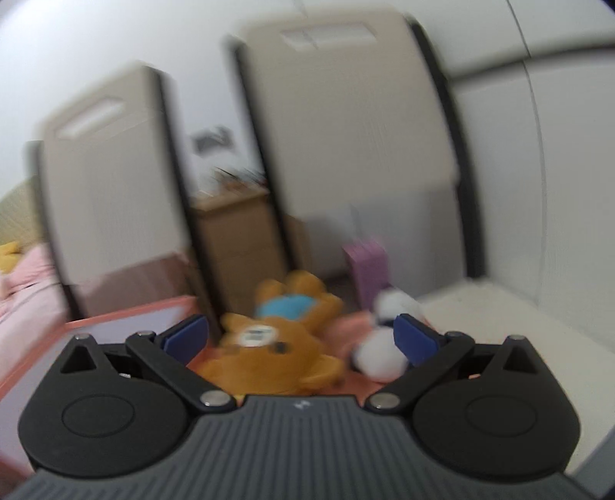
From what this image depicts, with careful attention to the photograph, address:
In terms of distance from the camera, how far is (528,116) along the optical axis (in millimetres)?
260

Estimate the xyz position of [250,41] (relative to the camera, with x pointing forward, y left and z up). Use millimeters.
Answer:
(355, 80, 324)

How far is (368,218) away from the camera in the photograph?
1222mm

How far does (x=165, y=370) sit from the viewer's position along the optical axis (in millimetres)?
66

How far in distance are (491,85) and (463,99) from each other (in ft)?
0.26

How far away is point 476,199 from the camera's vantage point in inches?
16.58

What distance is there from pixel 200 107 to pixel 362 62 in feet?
3.27

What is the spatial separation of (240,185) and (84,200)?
0.82m

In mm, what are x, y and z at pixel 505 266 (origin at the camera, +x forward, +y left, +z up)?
(398, -346, -28)

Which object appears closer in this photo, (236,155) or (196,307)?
(196,307)

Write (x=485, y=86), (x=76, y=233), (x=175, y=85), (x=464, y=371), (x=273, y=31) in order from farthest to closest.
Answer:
1. (x=175, y=85)
2. (x=76, y=233)
3. (x=273, y=31)
4. (x=485, y=86)
5. (x=464, y=371)

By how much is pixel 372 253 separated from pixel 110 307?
918mm

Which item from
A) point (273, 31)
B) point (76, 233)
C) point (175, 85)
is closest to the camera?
point (273, 31)

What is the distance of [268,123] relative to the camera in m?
0.38

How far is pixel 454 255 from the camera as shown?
0.58m

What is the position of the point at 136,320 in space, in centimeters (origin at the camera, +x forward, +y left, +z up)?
(40.5, 27.2, -11.7)

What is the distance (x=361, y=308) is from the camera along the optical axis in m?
1.15

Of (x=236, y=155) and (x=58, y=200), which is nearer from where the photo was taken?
(x=58, y=200)

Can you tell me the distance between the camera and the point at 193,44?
40.48 inches

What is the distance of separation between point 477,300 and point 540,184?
0.21 m

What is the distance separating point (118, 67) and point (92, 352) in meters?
1.57

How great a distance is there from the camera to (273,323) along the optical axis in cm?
27.5

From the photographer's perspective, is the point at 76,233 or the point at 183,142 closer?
the point at 76,233
